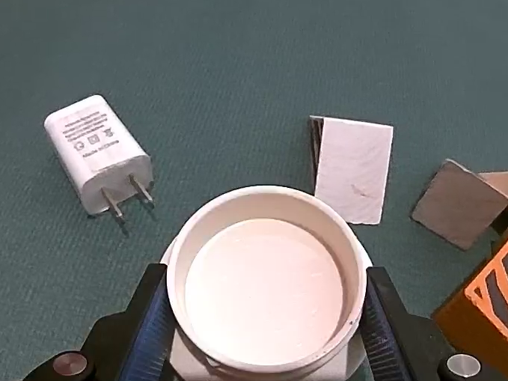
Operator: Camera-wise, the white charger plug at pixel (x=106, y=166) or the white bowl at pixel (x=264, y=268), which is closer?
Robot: It looks like the white bowl is nearer.
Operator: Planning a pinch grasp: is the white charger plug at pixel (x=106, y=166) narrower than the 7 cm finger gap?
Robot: yes
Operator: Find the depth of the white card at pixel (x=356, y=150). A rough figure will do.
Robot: It's roughly 18 cm from the lens.
